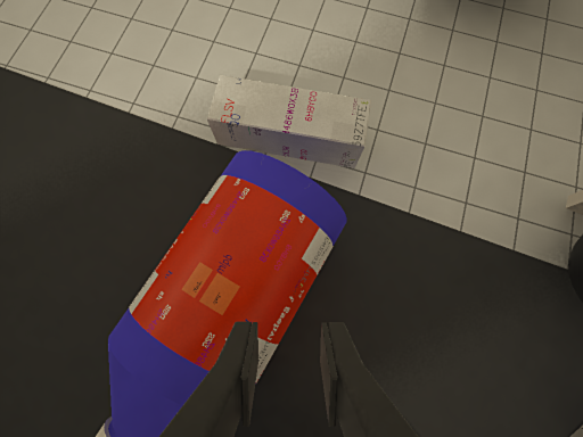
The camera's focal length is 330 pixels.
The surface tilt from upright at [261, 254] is 73°.
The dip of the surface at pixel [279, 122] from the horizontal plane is 0°.
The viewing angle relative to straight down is 16°.
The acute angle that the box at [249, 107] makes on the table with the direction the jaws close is 11°.
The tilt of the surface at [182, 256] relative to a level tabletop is 34°.
